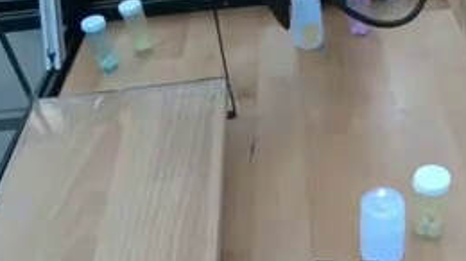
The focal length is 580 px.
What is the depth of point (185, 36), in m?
0.738
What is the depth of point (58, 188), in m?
0.491
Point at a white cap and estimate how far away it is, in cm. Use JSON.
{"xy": [431, 177], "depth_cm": 43.1}
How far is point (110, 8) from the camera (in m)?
0.784
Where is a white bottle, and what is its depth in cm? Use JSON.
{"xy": [384, 204], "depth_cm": 41.7}
